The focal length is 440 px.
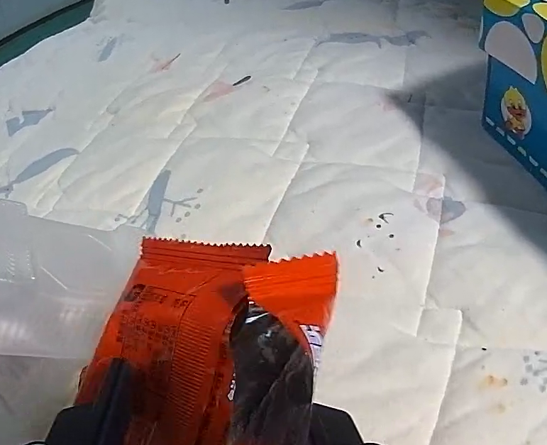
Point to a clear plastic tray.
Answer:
(30, 293)

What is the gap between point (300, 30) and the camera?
13.48 inches

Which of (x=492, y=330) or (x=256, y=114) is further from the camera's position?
(x=256, y=114)

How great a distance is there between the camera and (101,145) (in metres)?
0.28

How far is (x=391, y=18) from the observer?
0.34 meters

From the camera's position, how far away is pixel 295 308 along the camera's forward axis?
91mm

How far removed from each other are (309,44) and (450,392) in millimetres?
270

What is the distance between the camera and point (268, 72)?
0.990 ft

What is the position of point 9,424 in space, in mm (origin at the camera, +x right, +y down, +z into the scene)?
(-114, 89, 152)

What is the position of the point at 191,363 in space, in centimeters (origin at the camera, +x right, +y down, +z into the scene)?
(-1.9, 3.3, 9.9)

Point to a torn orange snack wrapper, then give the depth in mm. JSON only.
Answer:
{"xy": [179, 385], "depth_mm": 99}

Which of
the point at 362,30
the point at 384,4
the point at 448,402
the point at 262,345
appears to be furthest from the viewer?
the point at 384,4

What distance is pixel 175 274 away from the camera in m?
0.12

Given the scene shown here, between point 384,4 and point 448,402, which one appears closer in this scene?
point 448,402

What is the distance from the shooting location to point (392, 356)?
15.6 centimetres

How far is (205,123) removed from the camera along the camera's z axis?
0.27 m

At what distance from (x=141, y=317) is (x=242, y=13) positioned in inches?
13.95

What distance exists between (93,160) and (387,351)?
0.705ft
